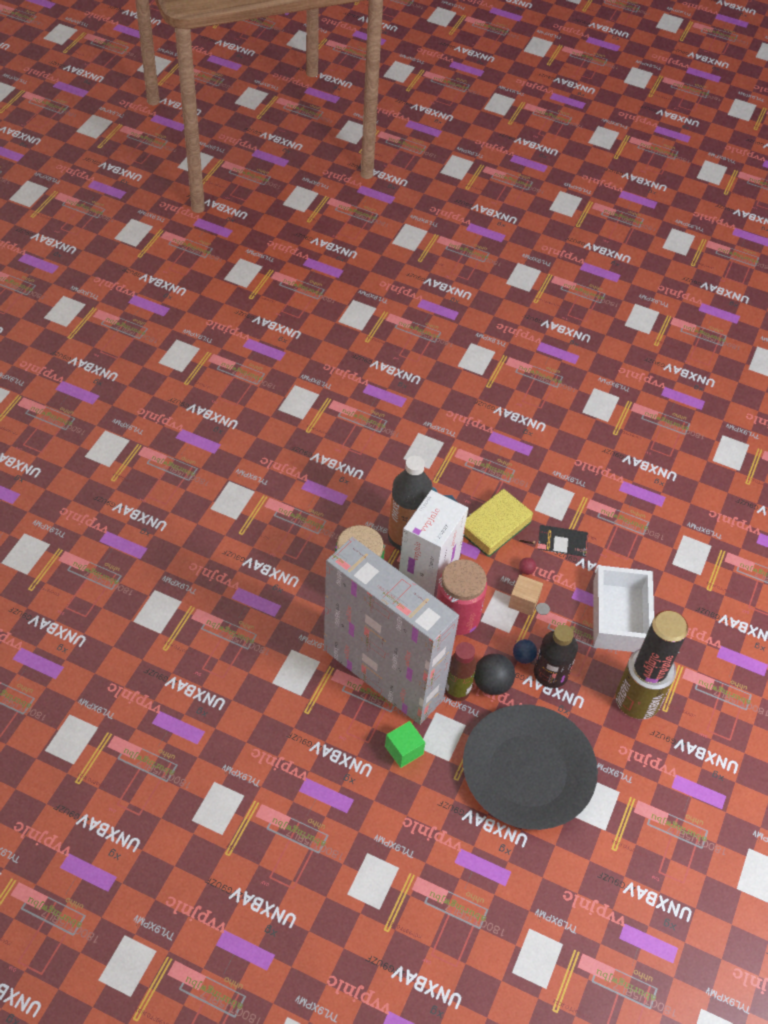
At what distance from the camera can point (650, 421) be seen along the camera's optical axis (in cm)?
239.3

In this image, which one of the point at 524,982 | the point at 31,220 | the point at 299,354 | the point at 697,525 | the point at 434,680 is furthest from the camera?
the point at 31,220

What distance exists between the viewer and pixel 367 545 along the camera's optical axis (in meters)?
2.022

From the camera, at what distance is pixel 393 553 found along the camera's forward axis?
218.6 cm

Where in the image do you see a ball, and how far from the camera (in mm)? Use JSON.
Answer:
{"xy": [494, 674], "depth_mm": 1985}

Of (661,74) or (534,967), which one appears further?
(661,74)

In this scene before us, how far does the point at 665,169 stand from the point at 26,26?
5.076 feet

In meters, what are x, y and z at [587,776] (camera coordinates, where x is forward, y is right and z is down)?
(1.940, 0.312, 0.405)

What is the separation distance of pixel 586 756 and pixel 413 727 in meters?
0.272

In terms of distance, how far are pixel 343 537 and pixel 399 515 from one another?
0.129 m

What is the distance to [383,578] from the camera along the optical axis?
6.037 ft

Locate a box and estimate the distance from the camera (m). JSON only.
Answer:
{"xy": [387, 629], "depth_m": 1.860}

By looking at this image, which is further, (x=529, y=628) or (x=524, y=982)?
(x=529, y=628)

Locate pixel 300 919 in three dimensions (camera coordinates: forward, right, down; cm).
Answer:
(180.6, -11.9, 58.1)

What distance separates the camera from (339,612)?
1.936 meters

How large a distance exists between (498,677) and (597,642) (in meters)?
0.202

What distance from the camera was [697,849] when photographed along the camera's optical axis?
1898 millimetres

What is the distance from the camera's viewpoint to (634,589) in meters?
2.164

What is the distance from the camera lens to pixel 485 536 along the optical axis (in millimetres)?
2179
